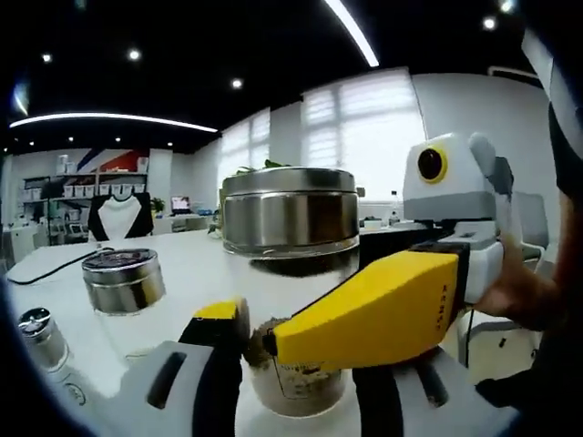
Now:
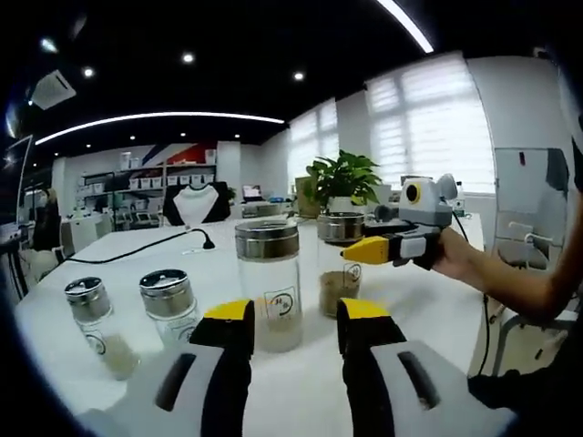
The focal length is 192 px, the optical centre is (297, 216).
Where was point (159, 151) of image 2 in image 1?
[94, 156]
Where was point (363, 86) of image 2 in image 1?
[299, 98]
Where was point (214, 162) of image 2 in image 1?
[145, 171]
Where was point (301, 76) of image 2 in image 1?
[240, 83]
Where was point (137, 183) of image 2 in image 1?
[71, 190]
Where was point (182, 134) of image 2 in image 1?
[117, 139]
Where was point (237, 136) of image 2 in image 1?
[170, 144]
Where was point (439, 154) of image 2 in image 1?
[372, 165]
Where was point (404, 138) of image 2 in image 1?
[336, 150]
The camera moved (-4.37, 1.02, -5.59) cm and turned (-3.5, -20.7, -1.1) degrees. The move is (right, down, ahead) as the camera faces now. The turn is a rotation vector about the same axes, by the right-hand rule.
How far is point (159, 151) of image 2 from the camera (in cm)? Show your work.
In image 1: (94, 156)
Lens distortion: too large to triangulate
Depth by eye ≈ 404.0 cm
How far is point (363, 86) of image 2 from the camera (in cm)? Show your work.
In image 1: (299, 98)
Lens distortion: too large to triangulate
Depth by eye ≈ 236.6 cm
